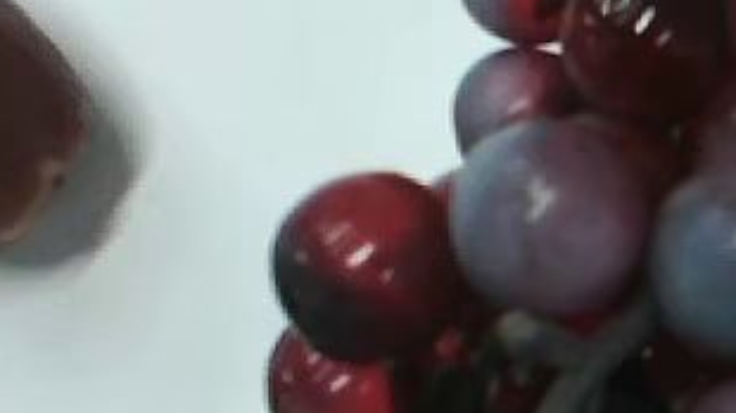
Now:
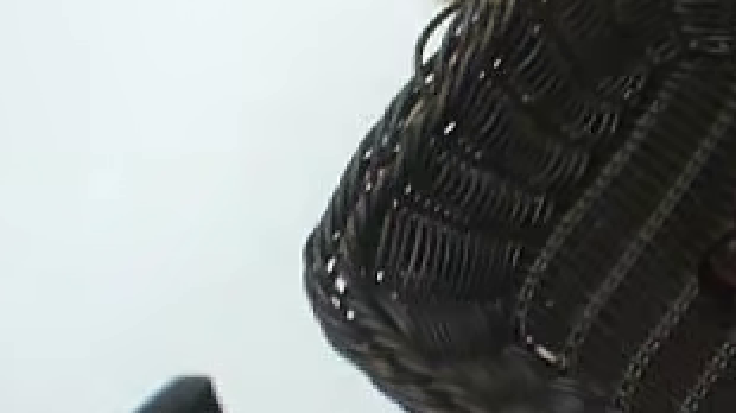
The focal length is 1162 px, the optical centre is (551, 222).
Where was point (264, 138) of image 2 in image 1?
out of view
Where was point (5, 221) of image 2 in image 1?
out of view
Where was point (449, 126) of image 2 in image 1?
out of view
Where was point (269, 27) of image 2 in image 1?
out of view
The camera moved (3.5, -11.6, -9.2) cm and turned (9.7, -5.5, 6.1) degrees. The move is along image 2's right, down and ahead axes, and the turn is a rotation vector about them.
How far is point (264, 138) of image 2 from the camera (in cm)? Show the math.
Match in image 1: out of view, so can't triangulate
Depth by eye ≈ 45.4 cm
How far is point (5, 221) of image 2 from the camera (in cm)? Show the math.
Match in image 1: out of view, so can't triangulate
Depth by eye ≈ 47.3 cm
